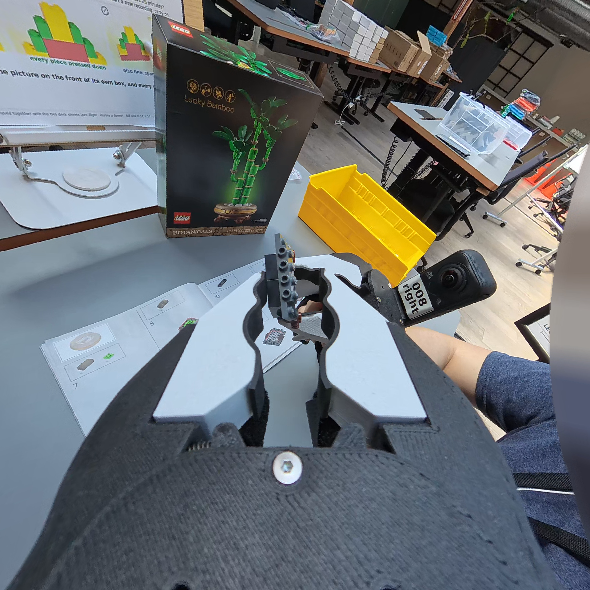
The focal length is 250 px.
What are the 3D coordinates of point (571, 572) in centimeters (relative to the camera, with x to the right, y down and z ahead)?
(24.5, 24.6, 21.9)

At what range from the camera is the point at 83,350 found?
294 mm

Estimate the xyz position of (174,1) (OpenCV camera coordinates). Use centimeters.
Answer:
(-14.8, -36.1, 30.6)

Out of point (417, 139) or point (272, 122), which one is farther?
point (417, 139)

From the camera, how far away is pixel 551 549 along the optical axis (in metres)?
0.23

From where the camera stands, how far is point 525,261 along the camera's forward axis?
308.0cm

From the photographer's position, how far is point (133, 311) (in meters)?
0.34

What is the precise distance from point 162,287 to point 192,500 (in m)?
0.38

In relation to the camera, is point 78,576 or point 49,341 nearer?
point 78,576

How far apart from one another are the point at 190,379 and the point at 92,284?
0.36m

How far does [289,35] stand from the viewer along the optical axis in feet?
5.81

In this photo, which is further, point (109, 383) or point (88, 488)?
point (109, 383)

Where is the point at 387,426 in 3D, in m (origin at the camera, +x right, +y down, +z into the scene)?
(0.023, 0.032, 0.061)

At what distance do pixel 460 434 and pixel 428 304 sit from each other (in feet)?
0.66

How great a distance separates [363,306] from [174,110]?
1.029ft

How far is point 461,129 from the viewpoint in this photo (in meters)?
1.56

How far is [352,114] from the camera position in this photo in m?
4.03

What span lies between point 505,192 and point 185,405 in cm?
349.2

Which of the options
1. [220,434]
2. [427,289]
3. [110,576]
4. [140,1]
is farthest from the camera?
[140,1]

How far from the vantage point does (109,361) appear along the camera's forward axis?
298 mm

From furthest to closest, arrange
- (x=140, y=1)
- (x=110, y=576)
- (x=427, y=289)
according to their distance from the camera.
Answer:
(x=140, y=1), (x=427, y=289), (x=110, y=576)

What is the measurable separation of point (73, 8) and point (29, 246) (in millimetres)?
274

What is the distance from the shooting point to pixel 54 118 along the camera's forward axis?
0.900 feet
